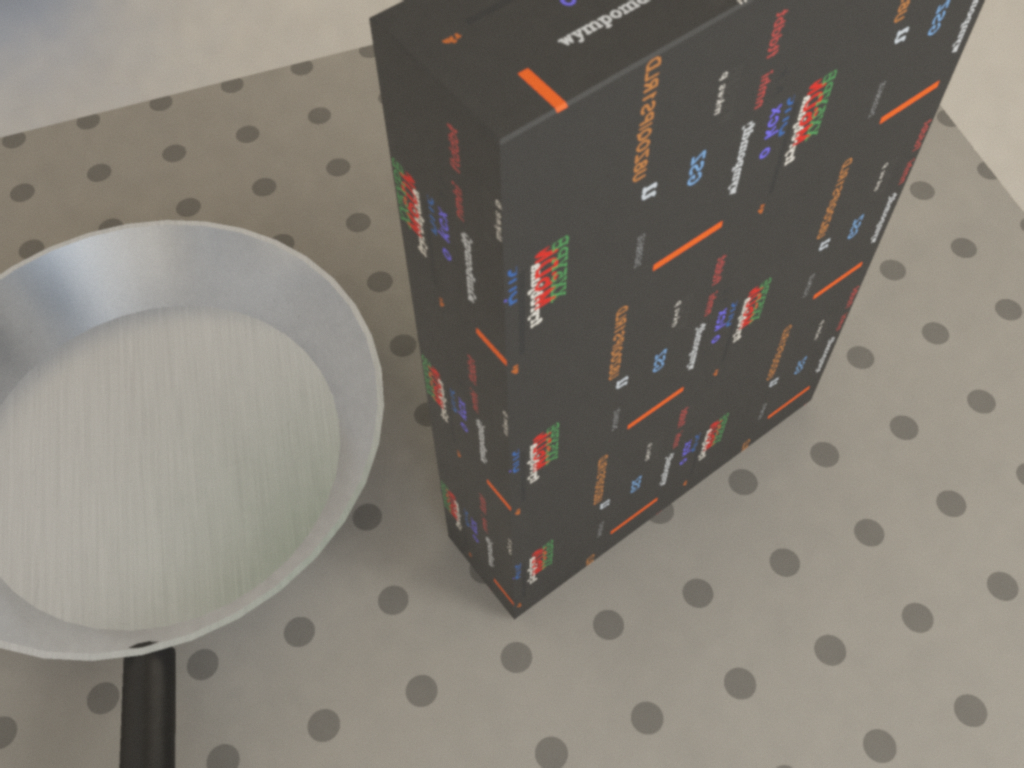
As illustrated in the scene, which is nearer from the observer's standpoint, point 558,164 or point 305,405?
point 558,164

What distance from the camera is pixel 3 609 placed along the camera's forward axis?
50.2 cm

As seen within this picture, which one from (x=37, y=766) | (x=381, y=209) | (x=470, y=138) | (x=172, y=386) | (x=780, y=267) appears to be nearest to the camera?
(x=470, y=138)

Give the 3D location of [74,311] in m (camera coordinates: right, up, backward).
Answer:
(-0.237, 0.039, -0.595)

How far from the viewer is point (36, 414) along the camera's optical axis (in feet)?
1.884

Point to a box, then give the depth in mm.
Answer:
(636, 239), 321 mm

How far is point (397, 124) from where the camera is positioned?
0.292 meters

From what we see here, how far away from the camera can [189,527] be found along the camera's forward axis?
0.540 meters

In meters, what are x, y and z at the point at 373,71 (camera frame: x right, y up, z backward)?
(-0.090, 0.202, -0.709)

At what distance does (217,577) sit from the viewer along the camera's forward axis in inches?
20.71

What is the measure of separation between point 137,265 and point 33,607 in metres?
0.188

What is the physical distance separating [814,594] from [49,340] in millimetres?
418

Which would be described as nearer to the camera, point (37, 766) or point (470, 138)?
point (470, 138)

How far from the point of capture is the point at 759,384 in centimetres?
49.9

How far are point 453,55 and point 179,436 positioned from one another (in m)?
0.360

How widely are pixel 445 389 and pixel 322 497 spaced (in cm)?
17.6

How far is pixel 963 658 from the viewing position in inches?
19.89

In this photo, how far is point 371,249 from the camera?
24.94 inches
